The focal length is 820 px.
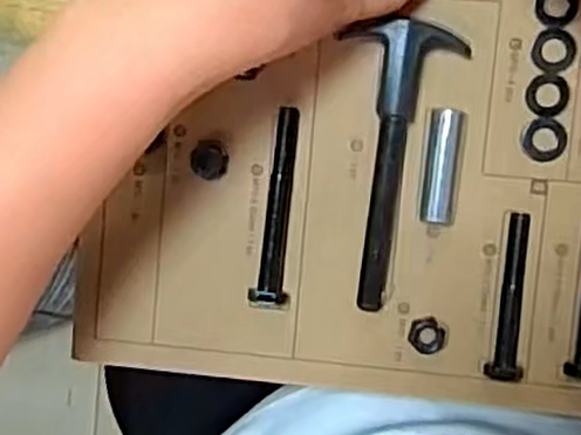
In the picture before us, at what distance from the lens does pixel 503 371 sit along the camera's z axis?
37.4cm

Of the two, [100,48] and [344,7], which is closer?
[100,48]

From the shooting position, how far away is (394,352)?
385mm

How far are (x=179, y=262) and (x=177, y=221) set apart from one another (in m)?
0.02

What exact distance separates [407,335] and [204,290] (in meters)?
0.10

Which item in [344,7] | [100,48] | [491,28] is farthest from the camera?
[491,28]

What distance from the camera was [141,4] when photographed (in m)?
0.28

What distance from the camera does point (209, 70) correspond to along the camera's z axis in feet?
0.96

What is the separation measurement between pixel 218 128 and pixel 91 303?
0.10m

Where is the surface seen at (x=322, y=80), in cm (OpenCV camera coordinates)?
(1.5, -6.3, 37.9)

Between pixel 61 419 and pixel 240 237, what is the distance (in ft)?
3.24

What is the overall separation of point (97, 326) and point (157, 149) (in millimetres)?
91

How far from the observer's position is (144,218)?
15.43 inches

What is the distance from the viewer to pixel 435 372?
1.264 feet

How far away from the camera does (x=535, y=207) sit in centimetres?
37.7

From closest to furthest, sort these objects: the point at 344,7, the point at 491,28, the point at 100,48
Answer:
the point at 100,48 → the point at 344,7 → the point at 491,28

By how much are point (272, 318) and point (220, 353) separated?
3.1 centimetres

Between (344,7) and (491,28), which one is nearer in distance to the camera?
(344,7)

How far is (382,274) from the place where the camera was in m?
0.38

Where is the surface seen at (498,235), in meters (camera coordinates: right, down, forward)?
(0.095, 0.008, 0.379)

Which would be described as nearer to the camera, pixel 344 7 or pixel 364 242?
pixel 344 7

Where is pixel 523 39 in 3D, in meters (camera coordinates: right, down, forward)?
(0.104, -0.080, 0.370)

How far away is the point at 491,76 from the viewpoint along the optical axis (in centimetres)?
37.3
